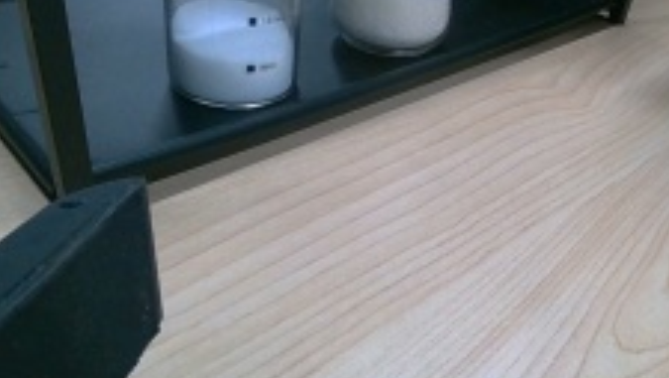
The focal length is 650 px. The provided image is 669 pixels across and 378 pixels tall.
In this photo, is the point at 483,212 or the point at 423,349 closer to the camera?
the point at 423,349

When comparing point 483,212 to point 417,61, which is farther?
point 417,61

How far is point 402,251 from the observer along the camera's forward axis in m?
0.28

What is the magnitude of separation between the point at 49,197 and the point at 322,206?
0.12 meters

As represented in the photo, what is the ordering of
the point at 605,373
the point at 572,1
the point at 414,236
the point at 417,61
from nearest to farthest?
1. the point at 605,373
2. the point at 414,236
3. the point at 417,61
4. the point at 572,1

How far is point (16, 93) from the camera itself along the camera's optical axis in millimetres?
349

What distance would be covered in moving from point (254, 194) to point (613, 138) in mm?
222

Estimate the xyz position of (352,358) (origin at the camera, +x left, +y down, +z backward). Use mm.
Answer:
(-7, 61, -234)

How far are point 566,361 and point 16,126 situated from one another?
0.881 feet

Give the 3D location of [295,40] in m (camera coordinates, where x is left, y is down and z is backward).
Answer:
(0.020, -0.082, -0.354)

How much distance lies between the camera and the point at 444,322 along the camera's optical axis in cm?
25.0

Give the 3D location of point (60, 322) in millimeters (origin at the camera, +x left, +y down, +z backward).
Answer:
(29, 14, -73)

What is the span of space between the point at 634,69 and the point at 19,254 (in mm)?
482

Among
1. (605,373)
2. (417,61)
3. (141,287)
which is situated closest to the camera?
(141,287)

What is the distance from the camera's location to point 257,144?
344mm

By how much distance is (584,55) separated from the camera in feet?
1.59

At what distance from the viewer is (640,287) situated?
27.3 centimetres

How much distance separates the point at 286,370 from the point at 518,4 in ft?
1.32

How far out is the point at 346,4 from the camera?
1.343 ft

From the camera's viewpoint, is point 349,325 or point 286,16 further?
point 286,16

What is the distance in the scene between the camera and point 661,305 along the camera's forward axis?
26.5 cm

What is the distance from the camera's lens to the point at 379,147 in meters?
0.35

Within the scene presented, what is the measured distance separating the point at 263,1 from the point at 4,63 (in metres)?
0.16
